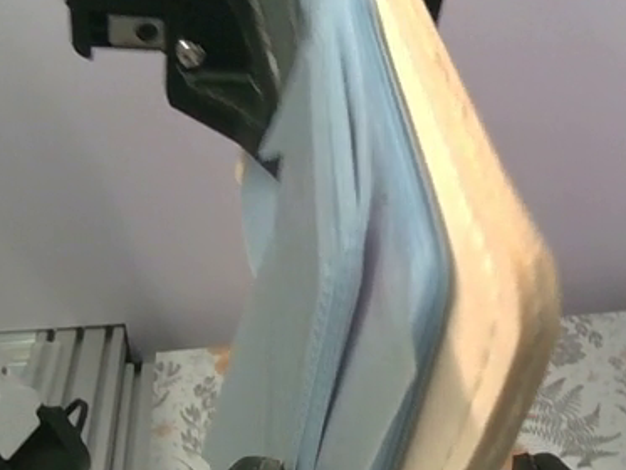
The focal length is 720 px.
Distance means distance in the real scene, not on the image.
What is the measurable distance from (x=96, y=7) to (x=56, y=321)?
67.0cm

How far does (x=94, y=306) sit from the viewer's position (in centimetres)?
80.6

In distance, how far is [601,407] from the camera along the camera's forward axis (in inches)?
28.04

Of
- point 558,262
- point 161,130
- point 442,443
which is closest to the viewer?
point 442,443

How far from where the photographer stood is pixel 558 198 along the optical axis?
0.813m

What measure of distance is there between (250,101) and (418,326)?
0.357 feet

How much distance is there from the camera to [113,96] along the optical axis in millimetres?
693

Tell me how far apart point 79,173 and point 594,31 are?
53.7 centimetres

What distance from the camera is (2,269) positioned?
0.770 metres

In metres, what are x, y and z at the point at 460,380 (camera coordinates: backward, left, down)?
(-0.063, -0.013, 0.013)

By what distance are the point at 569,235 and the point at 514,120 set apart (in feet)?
0.580

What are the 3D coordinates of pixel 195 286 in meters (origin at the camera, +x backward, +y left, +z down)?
(-0.808, 0.126, 0.056)

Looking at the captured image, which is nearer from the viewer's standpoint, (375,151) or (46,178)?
(375,151)

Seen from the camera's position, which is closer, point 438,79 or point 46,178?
point 438,79

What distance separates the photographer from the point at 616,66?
0.738 metres

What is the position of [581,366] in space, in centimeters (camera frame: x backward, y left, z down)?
(-76.8, -29.7, 14.6)

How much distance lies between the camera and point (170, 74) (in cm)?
18.8

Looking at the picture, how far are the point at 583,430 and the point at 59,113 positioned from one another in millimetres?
585

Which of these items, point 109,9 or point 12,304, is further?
point 12,304

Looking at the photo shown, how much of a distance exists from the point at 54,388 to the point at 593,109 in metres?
0.630

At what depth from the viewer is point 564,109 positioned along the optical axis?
0.756 metres

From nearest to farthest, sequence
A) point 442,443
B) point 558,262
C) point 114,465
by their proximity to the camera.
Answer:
point 442,443 → point 114,465 → point 558,262

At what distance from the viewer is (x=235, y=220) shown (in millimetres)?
775
